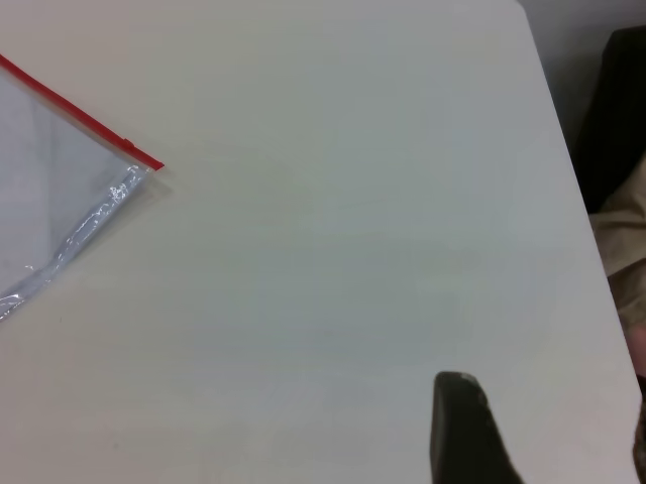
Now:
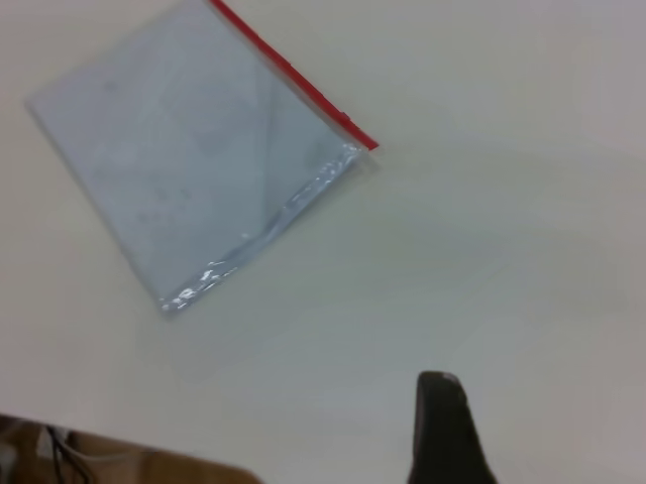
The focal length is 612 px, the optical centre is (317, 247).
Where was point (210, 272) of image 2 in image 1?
out of view
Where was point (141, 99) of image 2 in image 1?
out of view
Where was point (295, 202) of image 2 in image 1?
[83, 227]
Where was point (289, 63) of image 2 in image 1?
[66, 99]
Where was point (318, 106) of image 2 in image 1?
[100, 136]
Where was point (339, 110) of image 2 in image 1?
[122, 139]
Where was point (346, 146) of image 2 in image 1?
[131, 169]
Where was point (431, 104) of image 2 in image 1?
[211, 127]
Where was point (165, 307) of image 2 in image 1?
out of view
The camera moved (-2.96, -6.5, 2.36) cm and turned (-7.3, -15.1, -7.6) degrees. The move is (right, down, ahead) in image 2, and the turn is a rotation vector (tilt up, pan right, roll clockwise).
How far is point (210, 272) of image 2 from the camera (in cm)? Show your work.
Match in image 1: out of view, so can't triangulate
Depth by eye ≈ 52.8 cm
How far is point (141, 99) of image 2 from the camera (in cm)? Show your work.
Match in image 1: out of view, so can't triangulate
Depth by eye ≈ 62.0 cm
